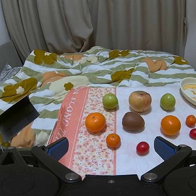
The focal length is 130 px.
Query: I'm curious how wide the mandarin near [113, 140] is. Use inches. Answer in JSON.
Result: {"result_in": 1.4}
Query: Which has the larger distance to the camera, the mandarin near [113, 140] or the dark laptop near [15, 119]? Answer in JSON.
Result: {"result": "dark laptop"}
